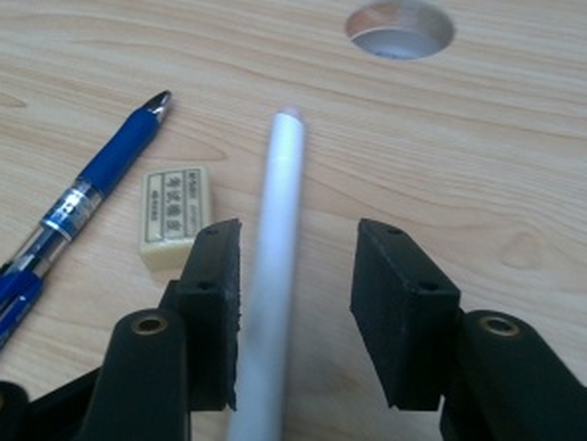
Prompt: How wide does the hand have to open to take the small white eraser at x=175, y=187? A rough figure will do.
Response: 2 centimetres.

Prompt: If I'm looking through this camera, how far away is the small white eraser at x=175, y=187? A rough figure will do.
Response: 14 centimetres.

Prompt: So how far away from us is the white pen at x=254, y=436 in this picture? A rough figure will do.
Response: 11 centimetres.

